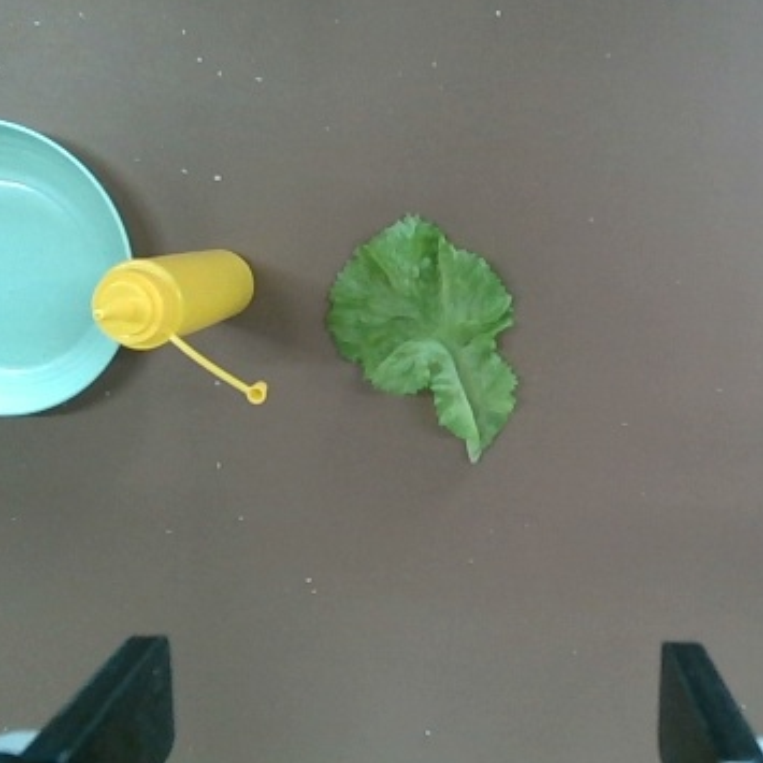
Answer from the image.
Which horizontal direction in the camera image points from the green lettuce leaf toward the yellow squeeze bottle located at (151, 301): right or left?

left

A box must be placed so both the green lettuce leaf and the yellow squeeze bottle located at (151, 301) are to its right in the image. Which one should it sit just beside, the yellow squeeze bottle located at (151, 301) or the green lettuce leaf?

the yellow squeeze bottle

